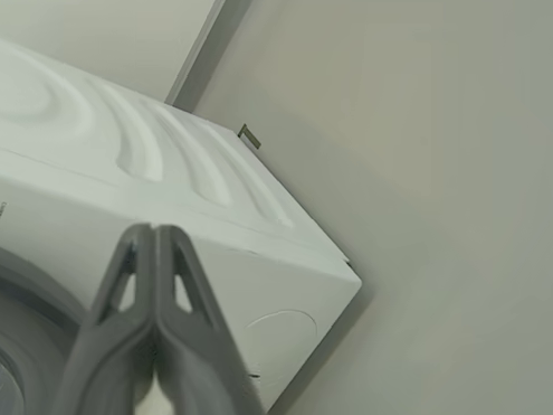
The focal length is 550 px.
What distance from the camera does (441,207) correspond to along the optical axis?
0.612 meters

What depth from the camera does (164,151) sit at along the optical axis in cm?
59.8

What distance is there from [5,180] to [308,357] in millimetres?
424

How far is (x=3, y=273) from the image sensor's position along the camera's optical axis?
1.236ft

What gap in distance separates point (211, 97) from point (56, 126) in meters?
0.603

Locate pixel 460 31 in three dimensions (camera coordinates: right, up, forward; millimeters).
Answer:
(194, 192, 664)

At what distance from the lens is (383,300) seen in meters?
0.626

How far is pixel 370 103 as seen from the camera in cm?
73.4

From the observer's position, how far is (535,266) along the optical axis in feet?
1.731

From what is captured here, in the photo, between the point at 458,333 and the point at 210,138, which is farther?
the point at 210,138

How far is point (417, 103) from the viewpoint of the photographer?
0.680m

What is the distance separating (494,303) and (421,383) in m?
0.098

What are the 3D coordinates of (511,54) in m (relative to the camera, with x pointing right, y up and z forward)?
(0.223, 0.151, 0.611)

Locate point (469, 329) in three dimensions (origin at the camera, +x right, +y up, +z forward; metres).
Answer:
(0.165, -0.108, 0.553)

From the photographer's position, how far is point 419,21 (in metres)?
0.714

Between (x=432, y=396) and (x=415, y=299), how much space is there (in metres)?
0.093

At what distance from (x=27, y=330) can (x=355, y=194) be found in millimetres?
419

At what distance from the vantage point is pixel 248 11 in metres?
1.051

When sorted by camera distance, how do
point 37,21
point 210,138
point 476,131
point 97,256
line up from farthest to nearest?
point 37,21 > point 210,138 > point 476,131 > point 97,256

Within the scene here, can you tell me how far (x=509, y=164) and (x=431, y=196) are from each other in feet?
0.263

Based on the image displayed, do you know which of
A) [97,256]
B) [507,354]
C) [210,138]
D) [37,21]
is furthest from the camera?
[37,21]

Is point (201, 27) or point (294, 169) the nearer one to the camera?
point (294, 169)

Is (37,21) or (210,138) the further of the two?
(37,21)
